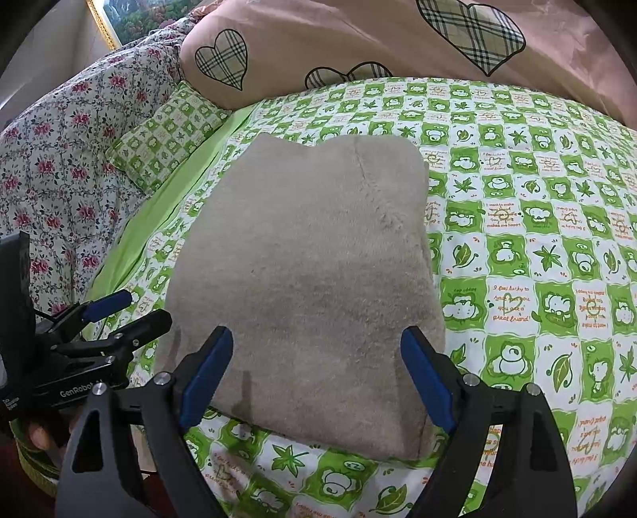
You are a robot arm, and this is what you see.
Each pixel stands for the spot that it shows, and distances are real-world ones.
Could you work out the distance between the point at 276,146 and the point at 415,152?

6.5 inches

Could you work out the distance between the point at 489,324 and the point at 149,286?

15.6 inches

Could you work out the distance between the point at 279,224 and the point at 247,132?

15.2 inches

